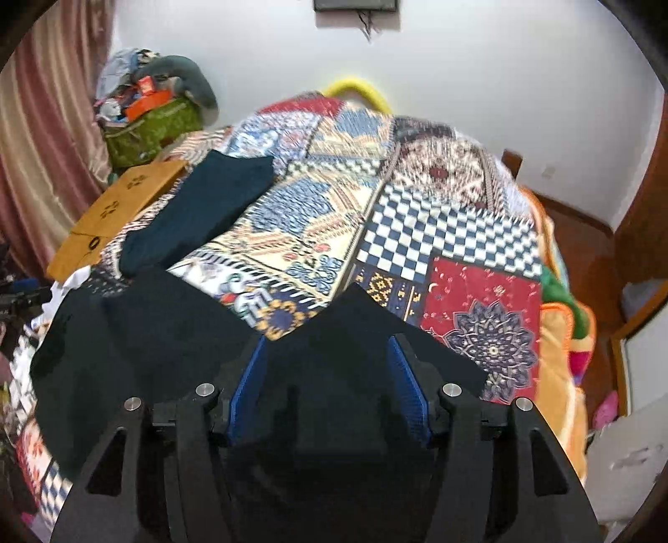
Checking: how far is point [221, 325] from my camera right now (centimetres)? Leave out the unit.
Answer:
19.0
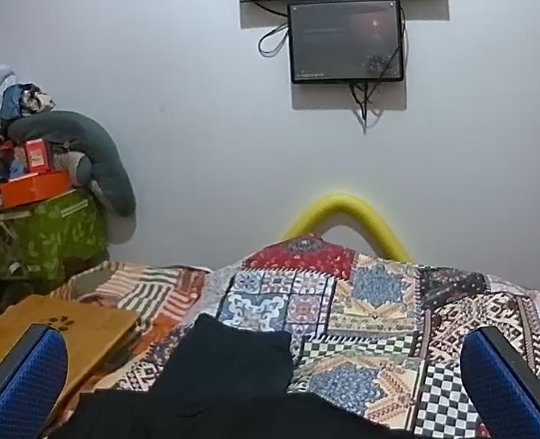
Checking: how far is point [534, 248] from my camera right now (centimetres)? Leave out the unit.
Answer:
161.8
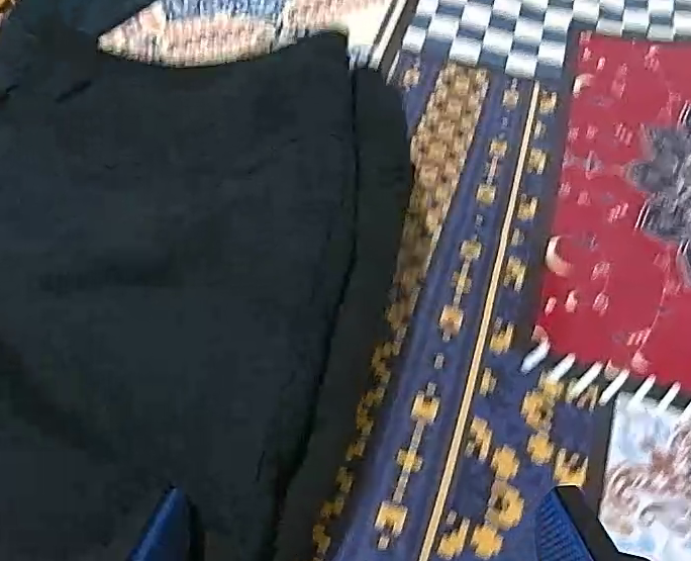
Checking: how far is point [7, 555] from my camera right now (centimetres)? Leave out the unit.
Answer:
12.4
